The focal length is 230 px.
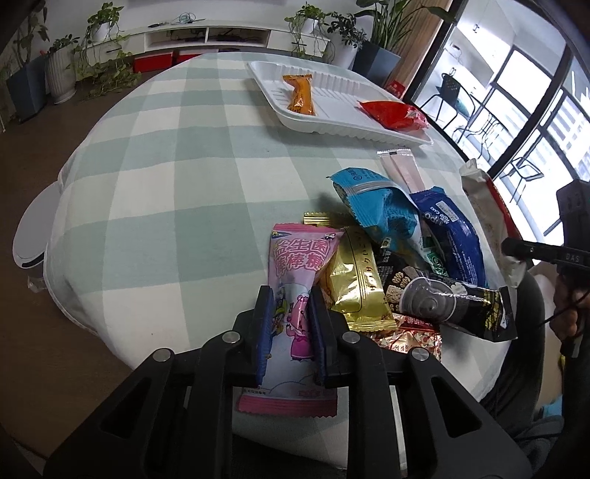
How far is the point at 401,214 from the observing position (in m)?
0.147

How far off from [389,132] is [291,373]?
0.284m

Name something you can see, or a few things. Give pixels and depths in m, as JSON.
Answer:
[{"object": "pale stick sachet", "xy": [402, 168], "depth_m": 0.232}, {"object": "gold packet", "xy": [354, 284], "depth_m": 0.128}, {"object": "light-blue packet", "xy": [380, 206], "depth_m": 0.133}, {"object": "dark-blue packet", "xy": [450, 228], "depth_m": 0.158}, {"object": "white tray", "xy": [343, 114], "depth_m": 0.299}, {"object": "pink candy packet", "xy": [295, 273], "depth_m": 0.117}]

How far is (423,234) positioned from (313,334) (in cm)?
15.4

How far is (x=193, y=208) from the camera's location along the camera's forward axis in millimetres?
153

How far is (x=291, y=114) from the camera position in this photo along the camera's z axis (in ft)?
0.647

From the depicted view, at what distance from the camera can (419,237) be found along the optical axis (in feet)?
0.526

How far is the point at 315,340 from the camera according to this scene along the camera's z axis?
8.4 cm

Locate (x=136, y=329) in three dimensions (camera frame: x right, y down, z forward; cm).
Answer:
(-8.7, 5.4, 10.1)

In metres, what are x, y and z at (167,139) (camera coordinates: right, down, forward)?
(-0.117, -0.094, 0.186)

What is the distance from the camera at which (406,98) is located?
2.104m

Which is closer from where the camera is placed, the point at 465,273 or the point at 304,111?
the point at 465,273

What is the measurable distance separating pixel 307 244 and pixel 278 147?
12.6cm

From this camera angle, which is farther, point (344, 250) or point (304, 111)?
point (304, 111)

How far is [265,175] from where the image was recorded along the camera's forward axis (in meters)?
0.189

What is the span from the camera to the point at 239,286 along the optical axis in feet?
0.438

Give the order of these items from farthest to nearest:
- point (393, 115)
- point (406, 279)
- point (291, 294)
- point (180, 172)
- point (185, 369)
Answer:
point (393, 115) → point (180, 172) → point (406, 279) → point (291, 294) → point (185, 369)

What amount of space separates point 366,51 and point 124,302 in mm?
2437
